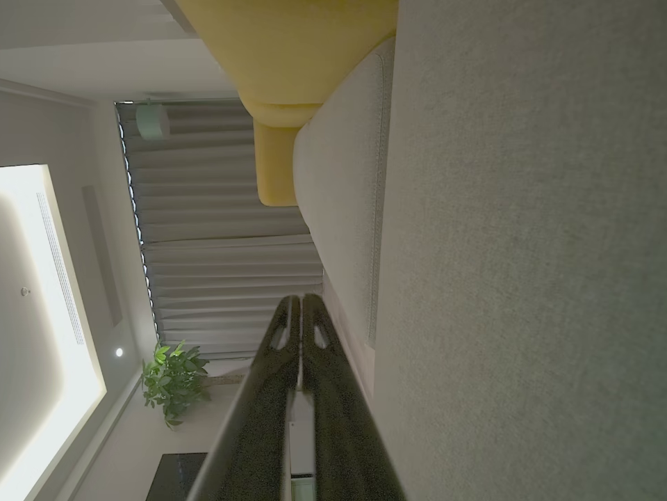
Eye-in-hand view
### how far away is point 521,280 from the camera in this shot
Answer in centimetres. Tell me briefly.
Roughly 17.0 cm from the viewpoint.

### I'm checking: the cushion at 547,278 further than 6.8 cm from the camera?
yes

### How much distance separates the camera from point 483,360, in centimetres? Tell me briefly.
Estimated at 19.5 cm.

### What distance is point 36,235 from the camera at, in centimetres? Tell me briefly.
About 242.8 cm.

